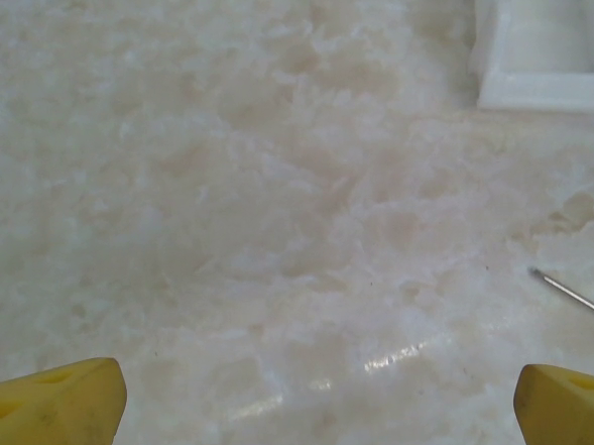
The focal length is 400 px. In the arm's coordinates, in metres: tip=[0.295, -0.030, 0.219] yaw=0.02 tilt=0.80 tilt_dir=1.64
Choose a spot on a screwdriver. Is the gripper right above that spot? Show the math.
Screwdriver: pixel (590, 307)
Where the gripper would land: (332, 381)
Offset right in the image ~ 0.194 m
Offset up in the image ~ 0.053 m
Image right, in the arm's axes = (cos(yaw), sin(yaw)) = (cos(0.02), sin(0.02)) = (1.000, 0.020)
Image up, in the arm's axes = (-sin(yaw), cos(yaw)) = (-0.020, 1.000)
Move = offset right * image right + offset up * image up = 0.194 * (1.000, 0.020) + 0.053 * (-0.020, 1.000) = (0.193, 0.057) m
New position = tip + move = (0.295, -0.030) + (0.193, 0.057) = (0.488, 0.027) m
Distance to move = sqrt(0.193**2 + 0.057**2) = 0.201 m
Lined up (within 0.02 m)? 0.201 >= 0.02, so no
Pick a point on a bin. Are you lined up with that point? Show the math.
Bin: pixel (555, 52)
Where the gripper would land: (332, 381)
Offset right in the image ~ 0.208 m
Offset up in the image ~ 0.286 m
Image right, in the arm's axes = (cos(yaw), sin(yaw)) = (cos(0.02), sin(0.02)) = (1.000, 0.020)
Image up, in the arm's axes = (-sin(yaw), cos(yaw)) = (-0.020, 1.000)
Move = offset right * image right + offset up * image up = 0.208 * (1.000, 0.020) + 0.286 * (-0.020, 1.000) = (0.202, 0.290) m
New position = tip + move = (0.295, -0.030) + (0.202, 0.290) = (0.497, 0.260) m
Distance to move = sqrt(0.202**2 + 0.290**2) = 0.353 m
Lined up (within 0.02 m)? 0.353 >= 0.02, so no
